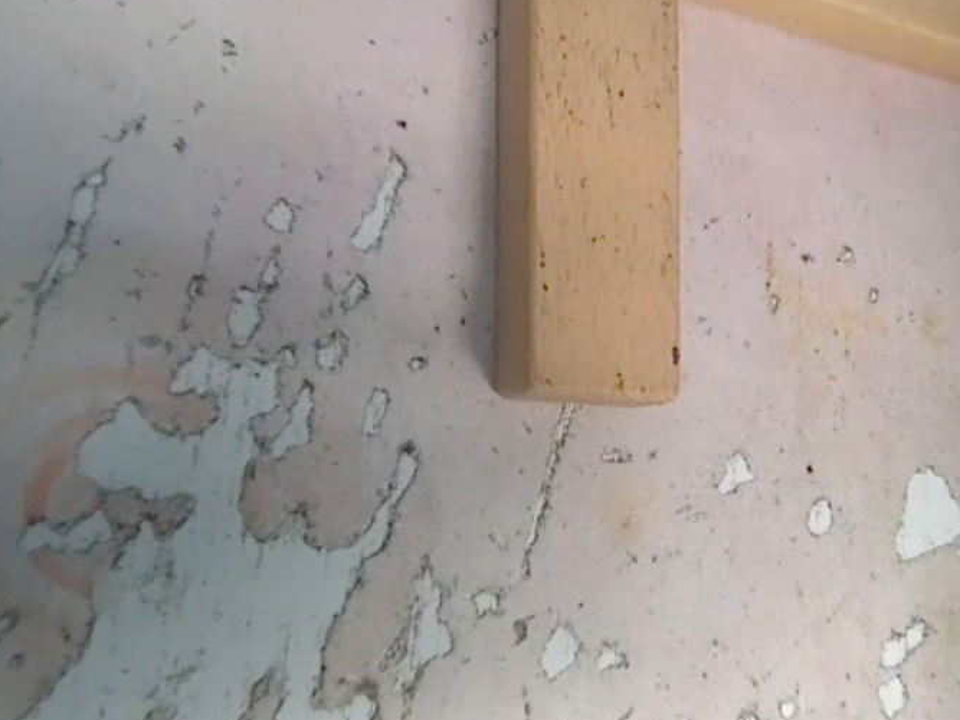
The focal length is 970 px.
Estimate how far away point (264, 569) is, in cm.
14.4
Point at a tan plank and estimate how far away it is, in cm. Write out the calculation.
Location: (585, 54)
Opposite edges: (499, 113), (678, 115)
Size in the image = √((678 - 499)² + (115 - 113)²) = 179 px
True size ≈ 3.1 cm
Depth = focal length · true size / size in the image = 970 · 3.1 / 179 = 16.8 cm
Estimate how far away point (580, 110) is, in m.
0.16
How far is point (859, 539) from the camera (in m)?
0.20
